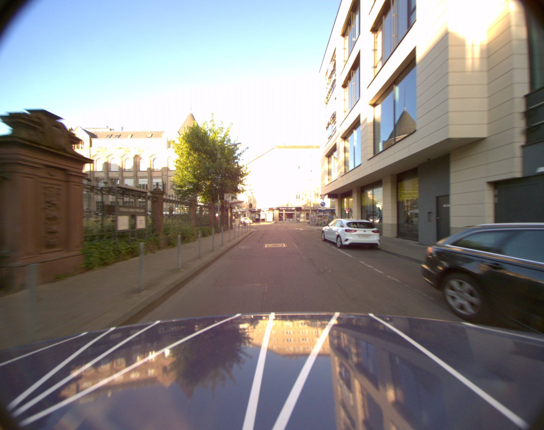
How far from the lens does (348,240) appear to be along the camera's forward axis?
849 cm

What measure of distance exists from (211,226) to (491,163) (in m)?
14.7

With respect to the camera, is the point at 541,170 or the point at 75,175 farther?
the point at 541,170

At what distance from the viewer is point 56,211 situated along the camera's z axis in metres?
4.28

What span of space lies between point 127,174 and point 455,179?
5669cm

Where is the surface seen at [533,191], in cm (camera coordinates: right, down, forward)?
(714, -69, 523)

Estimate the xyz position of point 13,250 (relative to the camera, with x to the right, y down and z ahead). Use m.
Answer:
(-4.78, 0.61, 3.52)

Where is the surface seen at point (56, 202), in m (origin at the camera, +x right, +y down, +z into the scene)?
(-4.83, -0.32, 4.26)

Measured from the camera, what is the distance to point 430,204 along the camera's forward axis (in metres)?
8.68

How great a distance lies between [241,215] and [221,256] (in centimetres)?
5597

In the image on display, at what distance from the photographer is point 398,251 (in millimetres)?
8517

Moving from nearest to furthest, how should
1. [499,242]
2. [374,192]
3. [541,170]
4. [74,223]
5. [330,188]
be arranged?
[499,242] < [74,223] < [541,170] < [374,192] < [330,188]

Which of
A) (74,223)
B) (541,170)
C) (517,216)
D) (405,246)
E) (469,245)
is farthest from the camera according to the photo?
(405,246)

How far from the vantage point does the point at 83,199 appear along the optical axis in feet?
16.1

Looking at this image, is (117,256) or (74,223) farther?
(117,256)

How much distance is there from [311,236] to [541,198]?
38.1 feet

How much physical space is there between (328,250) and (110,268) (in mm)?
8278

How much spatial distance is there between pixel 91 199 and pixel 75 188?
611 millimetres

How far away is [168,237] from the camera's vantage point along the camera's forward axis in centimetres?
857

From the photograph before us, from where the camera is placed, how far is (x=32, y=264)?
12.4 ft

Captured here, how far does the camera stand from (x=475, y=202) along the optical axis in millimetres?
6530

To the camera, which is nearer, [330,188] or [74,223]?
[74,223]

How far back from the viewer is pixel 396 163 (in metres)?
8.87
